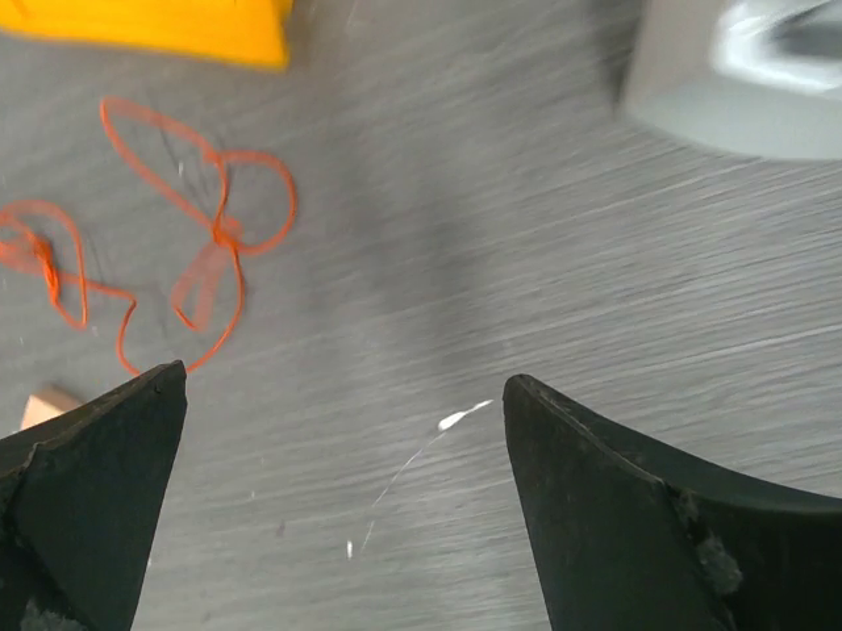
[request] Please say distance from gripper finger tip until the small tan wooden block at (x=49, y=401). [cm]
[reply] 19.9
[request] In the left-right direction, how far is the yellow bin at (x=216, y=29) from the fingers? [cm] Count right as positive.
[reply] -4.6
[request] How far forward, along the gripper's axis, is the yellow bin at (x=216, y=29) from the tips of the jaws? [cm]
[reply] 12.3
